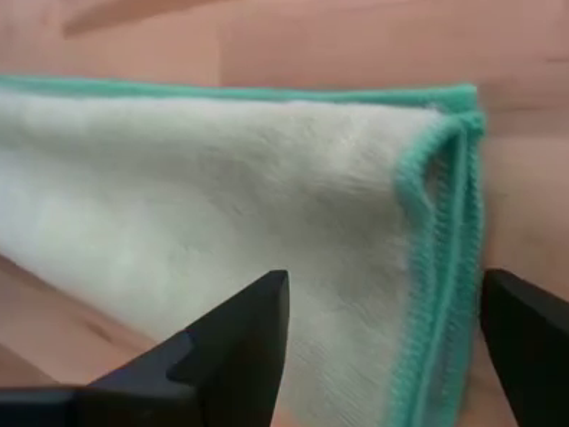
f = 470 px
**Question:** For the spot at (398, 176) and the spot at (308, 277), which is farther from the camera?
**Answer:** the spot at (308, 277)

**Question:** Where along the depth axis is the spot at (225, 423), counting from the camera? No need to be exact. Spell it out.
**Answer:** seven centimetres

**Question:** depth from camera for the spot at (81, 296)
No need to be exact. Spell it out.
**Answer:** twenty-one centimetres

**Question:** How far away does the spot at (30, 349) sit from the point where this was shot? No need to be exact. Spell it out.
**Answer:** twenty-seven centimetres

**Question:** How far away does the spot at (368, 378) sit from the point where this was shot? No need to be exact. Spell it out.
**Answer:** eleven centimetres

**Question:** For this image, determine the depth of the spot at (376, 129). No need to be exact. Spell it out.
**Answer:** ten centimetres

